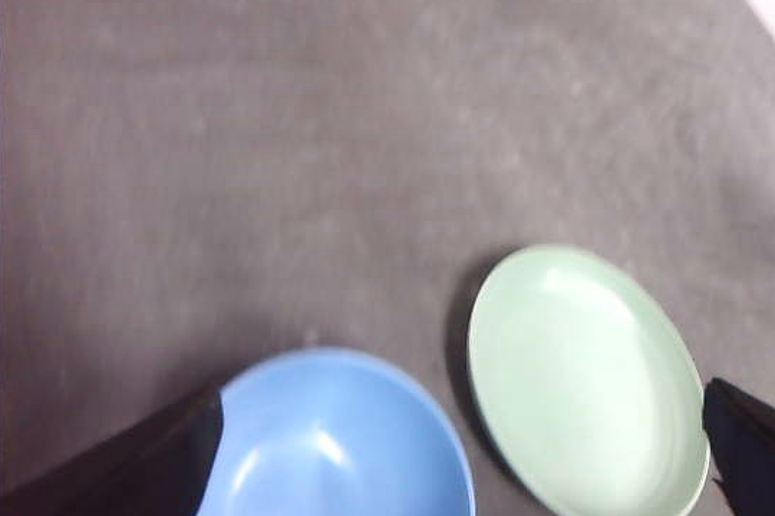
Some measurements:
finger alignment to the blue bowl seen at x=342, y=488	Left by 6.5 cm, down by 16.5 cm.
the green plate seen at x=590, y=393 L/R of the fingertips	Right.
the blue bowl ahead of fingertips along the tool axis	16.7 cm.
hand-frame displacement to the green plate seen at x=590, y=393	Right by 8.6 cm, down by 18.6 cm, forward by 28.5 cm.
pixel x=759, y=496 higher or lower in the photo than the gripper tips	Lower.
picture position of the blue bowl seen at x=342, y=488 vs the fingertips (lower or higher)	Lower.
